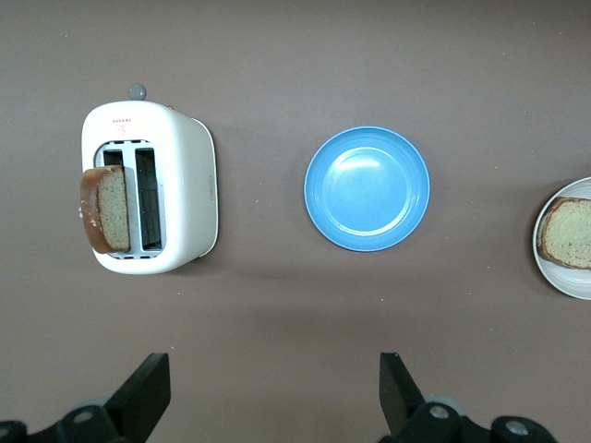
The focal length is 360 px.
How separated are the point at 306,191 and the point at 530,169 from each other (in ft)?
1.193

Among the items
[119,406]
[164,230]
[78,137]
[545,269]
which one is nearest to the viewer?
[119,406]

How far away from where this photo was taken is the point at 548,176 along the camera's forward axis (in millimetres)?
572

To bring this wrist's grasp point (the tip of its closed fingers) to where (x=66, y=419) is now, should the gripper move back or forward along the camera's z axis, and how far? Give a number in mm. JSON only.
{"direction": "back", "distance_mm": 61}

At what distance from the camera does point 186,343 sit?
0.635 meters

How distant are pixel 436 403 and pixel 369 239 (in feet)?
1.587

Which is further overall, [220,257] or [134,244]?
[220,257]

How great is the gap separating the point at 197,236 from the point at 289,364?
289 mm

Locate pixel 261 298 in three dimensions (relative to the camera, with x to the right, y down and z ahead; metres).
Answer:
(-0.063, 0.126, 0.618)

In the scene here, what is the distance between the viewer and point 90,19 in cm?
58.3

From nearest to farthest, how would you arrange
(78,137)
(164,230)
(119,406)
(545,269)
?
1. (119,406)
2. (164,230)
3. (545,269)
4. (78,137)

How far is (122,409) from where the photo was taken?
11.4 cm

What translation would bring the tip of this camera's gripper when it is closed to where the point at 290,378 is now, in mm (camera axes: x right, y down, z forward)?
(-4, 209, 467)

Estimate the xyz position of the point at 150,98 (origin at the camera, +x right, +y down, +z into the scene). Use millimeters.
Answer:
(-245, -212, 591)

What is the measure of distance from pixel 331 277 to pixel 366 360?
0.524 feet

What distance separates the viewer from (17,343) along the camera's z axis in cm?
65.3

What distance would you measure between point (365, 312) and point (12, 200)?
2.121 feet

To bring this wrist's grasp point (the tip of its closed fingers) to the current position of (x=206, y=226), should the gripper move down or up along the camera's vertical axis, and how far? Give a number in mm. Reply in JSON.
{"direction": "up", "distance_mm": 61}

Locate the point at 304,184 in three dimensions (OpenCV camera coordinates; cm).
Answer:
(1.0, -6.9, 59.3)

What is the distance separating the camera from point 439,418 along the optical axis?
0.100 metres

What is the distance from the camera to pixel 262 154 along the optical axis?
0.592 m

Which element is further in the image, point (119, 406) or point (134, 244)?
point (134, 244)

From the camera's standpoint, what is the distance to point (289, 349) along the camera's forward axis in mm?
625

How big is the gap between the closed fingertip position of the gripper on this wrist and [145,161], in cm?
39.3

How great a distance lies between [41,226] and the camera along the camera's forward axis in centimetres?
62.6

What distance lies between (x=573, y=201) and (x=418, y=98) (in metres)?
0.286

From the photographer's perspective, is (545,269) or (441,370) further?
(441,370)
